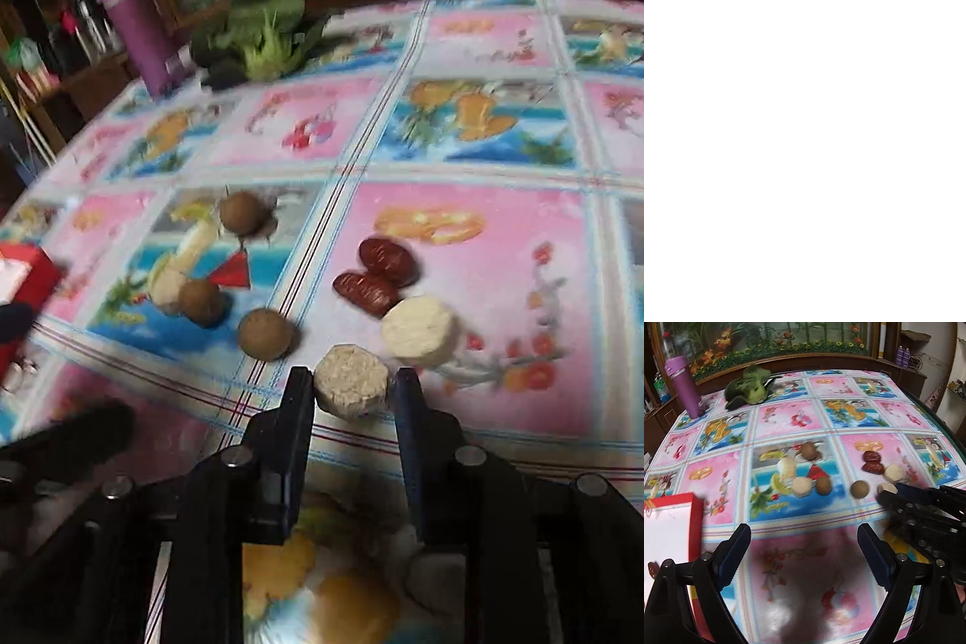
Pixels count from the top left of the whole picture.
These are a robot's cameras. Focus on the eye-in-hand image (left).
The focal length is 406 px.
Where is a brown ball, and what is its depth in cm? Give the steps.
Position in the image: (266, 333)
Edge pixels: (246, 315), (284, 353)
Span in the image = √((284 − 246)² + (353 − 315)²) = 54 px
True span ≈ 2.2 cm
Depth = focal length × true span ÷ span in the image = 406 × 2.2 ÷ 54 = 16.5 cm
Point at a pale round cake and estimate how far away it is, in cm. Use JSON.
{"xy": [351, 388], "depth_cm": 10.9}
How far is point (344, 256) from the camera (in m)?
0.189
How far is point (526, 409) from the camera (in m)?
0.124
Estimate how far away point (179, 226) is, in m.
0.242
